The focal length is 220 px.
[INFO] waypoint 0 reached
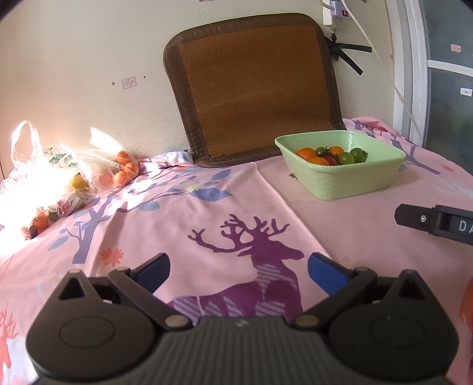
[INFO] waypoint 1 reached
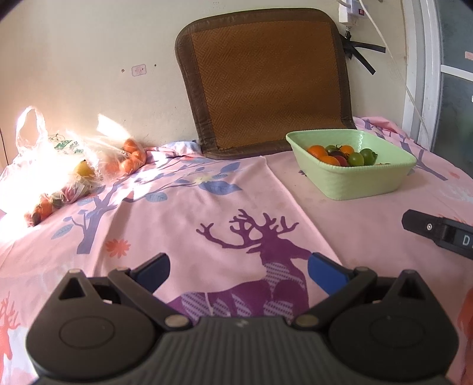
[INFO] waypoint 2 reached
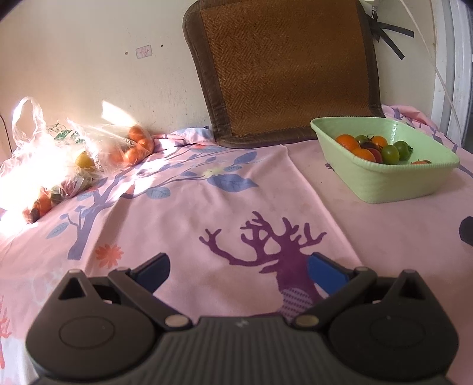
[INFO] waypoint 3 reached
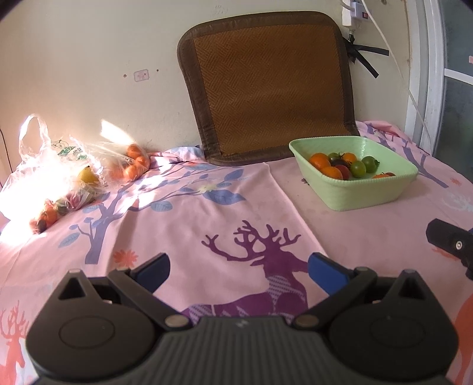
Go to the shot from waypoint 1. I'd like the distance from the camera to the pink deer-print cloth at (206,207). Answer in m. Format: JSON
{"result_m": 0.28}
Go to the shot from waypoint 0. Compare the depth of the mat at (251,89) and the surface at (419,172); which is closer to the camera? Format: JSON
{"result": "surface at (419,172)"}
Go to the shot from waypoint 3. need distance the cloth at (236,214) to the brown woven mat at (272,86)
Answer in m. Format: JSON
{"result_m": 0.31}
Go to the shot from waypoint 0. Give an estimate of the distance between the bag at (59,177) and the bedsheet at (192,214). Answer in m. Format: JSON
{"result_m": 0.34}
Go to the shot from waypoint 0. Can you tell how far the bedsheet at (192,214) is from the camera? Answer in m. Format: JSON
{"result_m": 0.28}
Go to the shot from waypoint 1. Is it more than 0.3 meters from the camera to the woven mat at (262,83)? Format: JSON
{"result": true}
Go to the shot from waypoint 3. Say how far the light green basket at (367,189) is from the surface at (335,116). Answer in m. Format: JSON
{"result_m": 0.32}
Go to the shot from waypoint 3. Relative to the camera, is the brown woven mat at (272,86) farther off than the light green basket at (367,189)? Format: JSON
{"result": true}
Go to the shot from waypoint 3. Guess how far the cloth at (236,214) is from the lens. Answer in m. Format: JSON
{"result_m": 0.29}
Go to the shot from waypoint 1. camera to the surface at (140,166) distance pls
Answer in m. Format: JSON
{"result_m": 0.44}
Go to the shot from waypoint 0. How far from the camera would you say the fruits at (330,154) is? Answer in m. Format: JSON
{"result_m": 0.34}
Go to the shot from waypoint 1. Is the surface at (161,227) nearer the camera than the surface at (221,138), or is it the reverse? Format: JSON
{"result": "surface at (161,227)"}
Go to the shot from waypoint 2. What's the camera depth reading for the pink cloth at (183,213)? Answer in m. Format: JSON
{"result_m": 0.23}
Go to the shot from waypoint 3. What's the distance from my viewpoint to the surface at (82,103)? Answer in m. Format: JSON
{"result_m": 0.38}
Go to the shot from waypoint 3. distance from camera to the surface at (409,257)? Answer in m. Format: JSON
{"result_m": 0.19}
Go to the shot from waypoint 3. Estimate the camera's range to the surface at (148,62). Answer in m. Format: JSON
{"result_m": 0.37}
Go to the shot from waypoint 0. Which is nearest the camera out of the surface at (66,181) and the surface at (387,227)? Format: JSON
{"result": "surface at (387,227)"}
